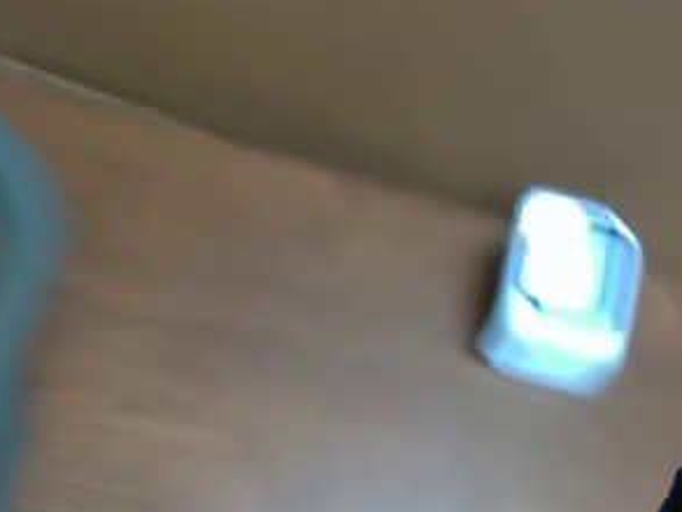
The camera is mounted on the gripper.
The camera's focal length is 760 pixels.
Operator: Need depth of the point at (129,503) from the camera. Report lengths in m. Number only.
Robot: 0.507
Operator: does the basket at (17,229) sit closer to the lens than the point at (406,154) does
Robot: Yes
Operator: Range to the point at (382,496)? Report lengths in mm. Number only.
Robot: 546
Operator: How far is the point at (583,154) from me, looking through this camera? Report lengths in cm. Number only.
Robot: 62.2
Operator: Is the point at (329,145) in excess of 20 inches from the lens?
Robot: Yes
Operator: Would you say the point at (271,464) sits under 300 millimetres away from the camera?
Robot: No
